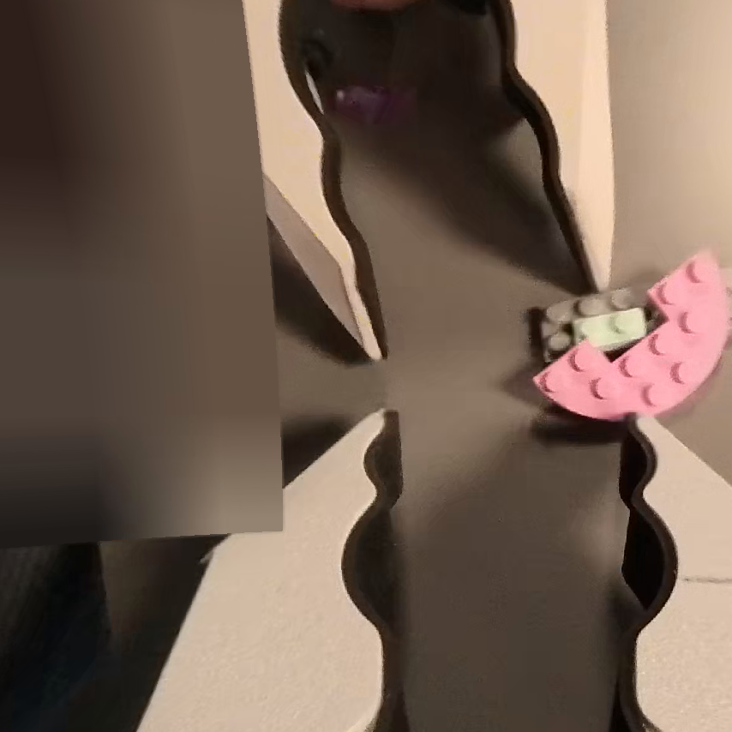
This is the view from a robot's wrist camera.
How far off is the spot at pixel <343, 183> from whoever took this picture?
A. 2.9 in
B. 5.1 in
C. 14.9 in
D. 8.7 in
D. 8.7 in
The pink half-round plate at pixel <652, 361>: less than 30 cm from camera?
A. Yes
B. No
A. Yes
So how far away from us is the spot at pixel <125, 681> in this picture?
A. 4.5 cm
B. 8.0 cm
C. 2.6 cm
B. 8.0 cm
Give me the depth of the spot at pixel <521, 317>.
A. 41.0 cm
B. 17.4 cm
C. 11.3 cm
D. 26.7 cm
B. 17.4 cm
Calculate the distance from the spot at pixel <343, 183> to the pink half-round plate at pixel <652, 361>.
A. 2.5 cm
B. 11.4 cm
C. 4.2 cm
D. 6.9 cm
B. 11.4 cm
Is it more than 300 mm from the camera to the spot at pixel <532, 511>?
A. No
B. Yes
A. No
